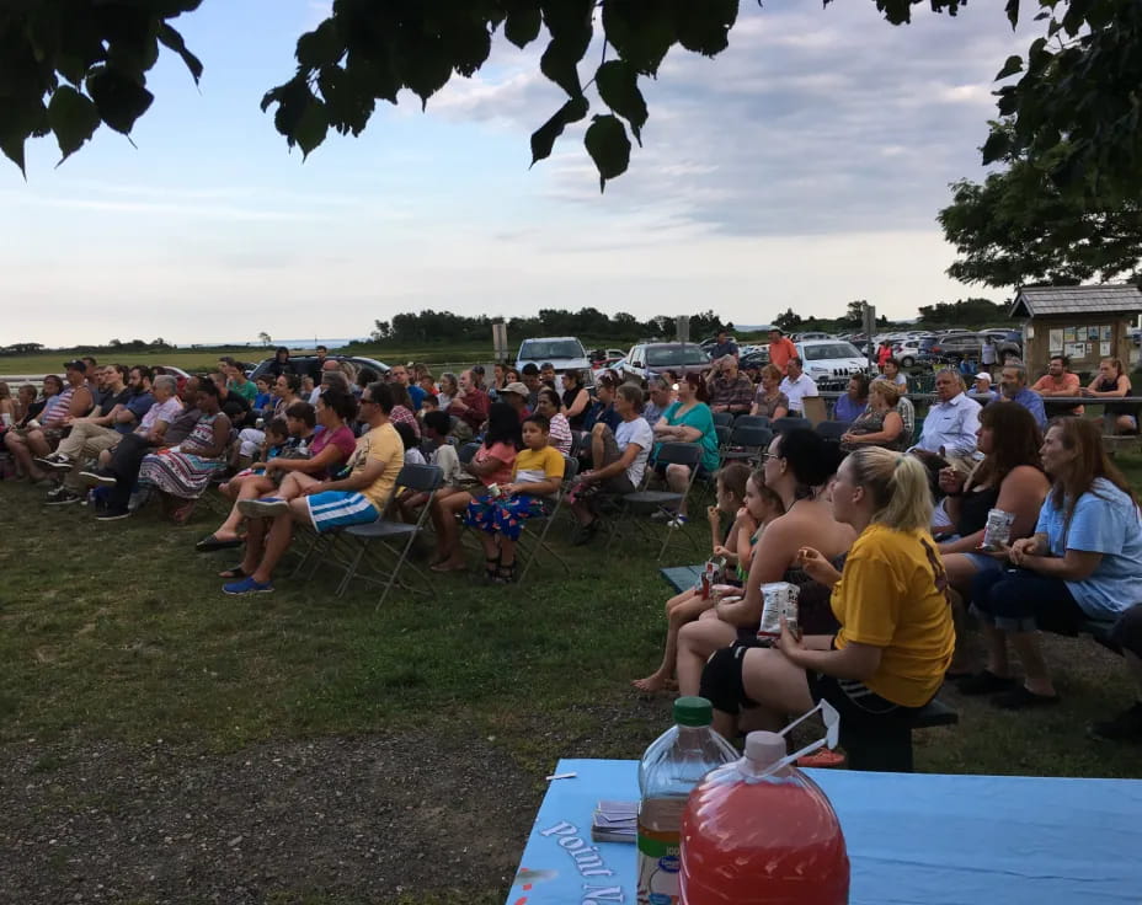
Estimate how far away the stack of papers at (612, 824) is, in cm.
199.9
